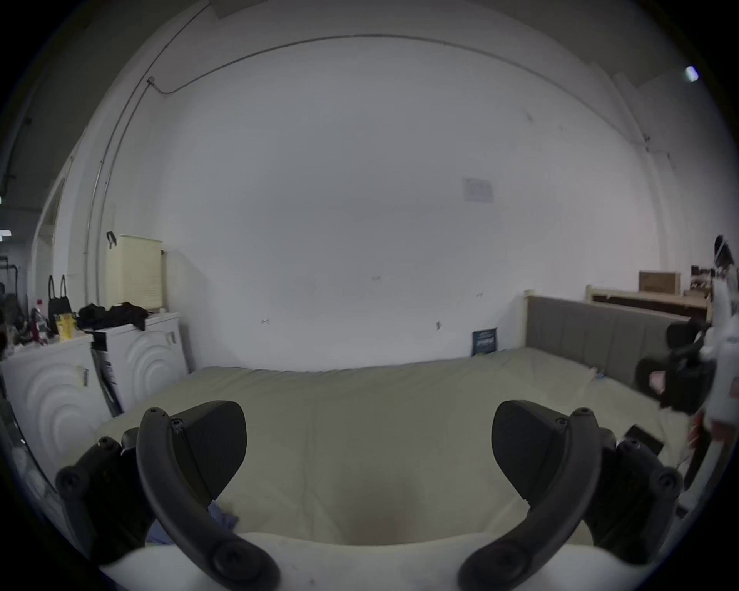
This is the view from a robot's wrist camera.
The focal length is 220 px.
### What depth would a depth sensor at the camera report for the spot at x=282, y=269? Tell me briefly.
Depth: 1.146 metres.

### What depth would a depth sensor at the camera report for the spot at x=254, y=326? Tell me briefly.
Depth: 1.144 metres.

### What depth would a depth sensor at the camera report for the spot at x=338, y=384? Tell me briefly.
Depth: 0.988 metres.

### What depth would a depth sensor at the camera report for the spot at x=348, y=189? Tell me briefly.
Depth: 1.152 metres.

### What depth would a depth sensor at the camera report for the spot at x=264, y=272? Tell me briefly.
Depth: 1.141 metres.

